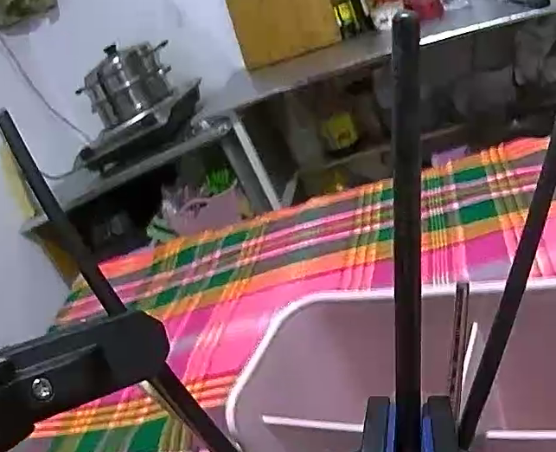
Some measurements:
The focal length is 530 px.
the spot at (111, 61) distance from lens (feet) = 4.6
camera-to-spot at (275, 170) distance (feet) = 4.7
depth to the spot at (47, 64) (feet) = 5.7
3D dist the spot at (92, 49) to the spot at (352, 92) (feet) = 3.0
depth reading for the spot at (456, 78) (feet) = 4.8
